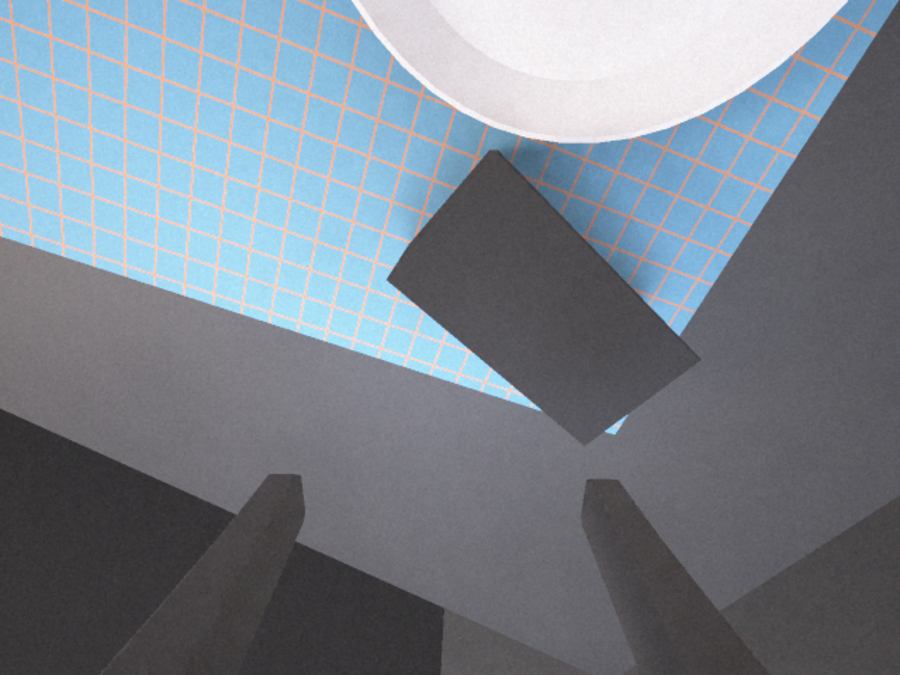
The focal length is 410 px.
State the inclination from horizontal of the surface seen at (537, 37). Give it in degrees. approx. 0 degrees
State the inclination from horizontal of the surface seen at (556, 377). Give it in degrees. approx. 0 degrees
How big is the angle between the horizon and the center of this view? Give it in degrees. approx. 65 degrees
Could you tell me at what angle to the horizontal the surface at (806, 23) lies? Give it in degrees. approx. 51 degrees
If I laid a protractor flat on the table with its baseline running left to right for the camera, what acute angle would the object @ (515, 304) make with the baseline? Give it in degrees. approx. 42 degrees
